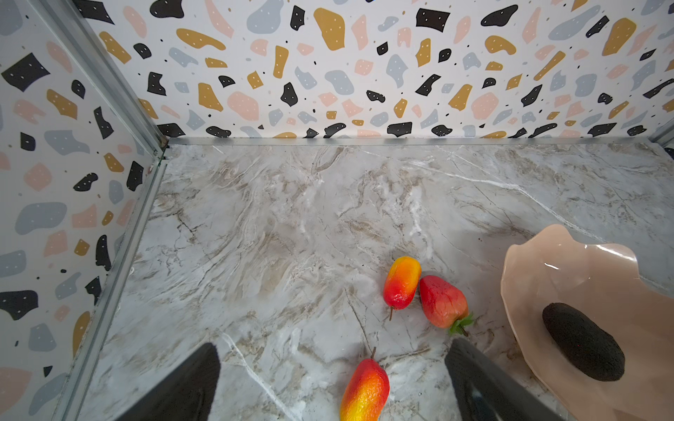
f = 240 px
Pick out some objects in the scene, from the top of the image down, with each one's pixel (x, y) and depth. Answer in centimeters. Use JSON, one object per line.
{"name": "red yellow mango", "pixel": [402, 280], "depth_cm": 33.2}
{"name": "red strawberry", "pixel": [444, 305], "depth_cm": 31.4}
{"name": "dark avocado", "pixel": [590, 348], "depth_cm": 29.4}
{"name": "red yellow mango", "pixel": [366, 394], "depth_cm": 26.6}

